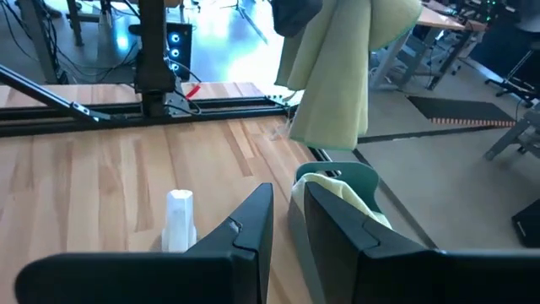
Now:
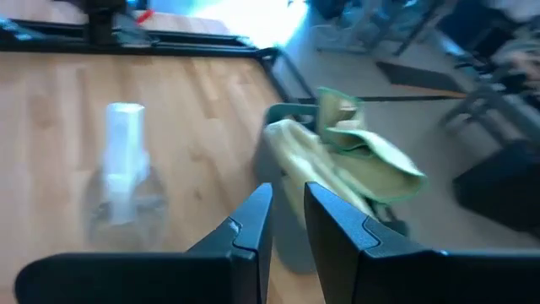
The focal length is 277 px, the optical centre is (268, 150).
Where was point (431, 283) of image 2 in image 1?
on the gripper
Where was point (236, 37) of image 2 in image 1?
[266, 97]
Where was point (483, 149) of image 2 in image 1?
out of view
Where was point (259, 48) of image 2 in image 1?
[289, 105]
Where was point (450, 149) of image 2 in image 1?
[503, 183]
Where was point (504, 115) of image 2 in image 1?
out of view
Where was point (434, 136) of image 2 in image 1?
[481, 169]
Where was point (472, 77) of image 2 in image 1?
[518, 103]
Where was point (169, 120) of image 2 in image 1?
[210, 180]
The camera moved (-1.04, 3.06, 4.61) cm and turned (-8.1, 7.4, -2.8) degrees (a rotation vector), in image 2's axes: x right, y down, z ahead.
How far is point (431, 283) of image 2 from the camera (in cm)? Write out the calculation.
Same point in image 1: it moves with the camera, so can't triangulate
Depth by eye: about 4.0 cm
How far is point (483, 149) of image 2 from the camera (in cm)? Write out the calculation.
Same point in image 1: out of view, so can't triangulate
Depth by eye: about 277.9 cm
